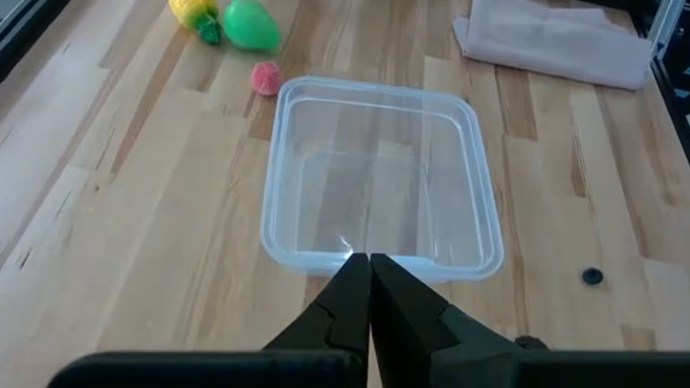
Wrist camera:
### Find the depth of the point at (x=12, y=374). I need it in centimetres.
25.2 cm

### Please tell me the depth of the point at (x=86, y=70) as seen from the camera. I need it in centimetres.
39.4 cm

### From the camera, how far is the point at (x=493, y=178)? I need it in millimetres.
403 mm

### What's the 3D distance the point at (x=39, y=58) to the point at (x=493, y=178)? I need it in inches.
18.8 in

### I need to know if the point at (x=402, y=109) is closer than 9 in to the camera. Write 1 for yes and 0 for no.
0

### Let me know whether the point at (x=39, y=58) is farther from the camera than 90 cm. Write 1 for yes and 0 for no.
0

